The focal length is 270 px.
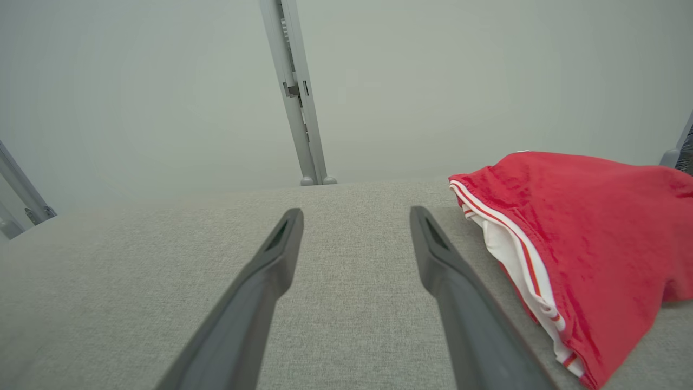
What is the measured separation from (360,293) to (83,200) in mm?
1177

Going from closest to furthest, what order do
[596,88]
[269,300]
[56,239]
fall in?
[269,300]
[56,239]
[596,88]

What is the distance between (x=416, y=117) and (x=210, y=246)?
0.543 m

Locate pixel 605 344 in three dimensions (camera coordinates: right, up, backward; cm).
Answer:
(17.0, -9.7, -16.4)

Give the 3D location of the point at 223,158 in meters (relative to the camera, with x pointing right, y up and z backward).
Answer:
(-0.360, 0.108, -0.792)

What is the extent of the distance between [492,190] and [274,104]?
592 mm

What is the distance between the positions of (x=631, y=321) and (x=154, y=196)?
110.6 centimetres

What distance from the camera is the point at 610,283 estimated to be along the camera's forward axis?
0.601ft

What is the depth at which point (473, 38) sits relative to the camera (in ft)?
1.852

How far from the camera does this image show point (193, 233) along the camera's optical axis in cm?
36.4

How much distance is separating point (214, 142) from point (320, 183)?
0.326 meters

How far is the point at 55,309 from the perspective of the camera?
274 mm

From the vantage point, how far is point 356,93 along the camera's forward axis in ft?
2.127

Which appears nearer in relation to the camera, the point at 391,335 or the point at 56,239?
the point at 391,335

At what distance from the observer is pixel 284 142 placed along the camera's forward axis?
2.461ft

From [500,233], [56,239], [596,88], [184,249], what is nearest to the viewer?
[500,233]

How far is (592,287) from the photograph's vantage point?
182 mm

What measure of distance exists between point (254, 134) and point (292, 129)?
0.110 meters

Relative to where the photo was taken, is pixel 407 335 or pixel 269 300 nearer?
pixel 269 300

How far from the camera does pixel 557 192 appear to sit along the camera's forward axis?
9.02 inches

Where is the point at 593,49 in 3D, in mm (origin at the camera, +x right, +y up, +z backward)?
(539, 316, -549)

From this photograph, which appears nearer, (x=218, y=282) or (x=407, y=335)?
(x=407, y=335)

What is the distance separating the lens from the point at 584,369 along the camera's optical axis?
159 mm
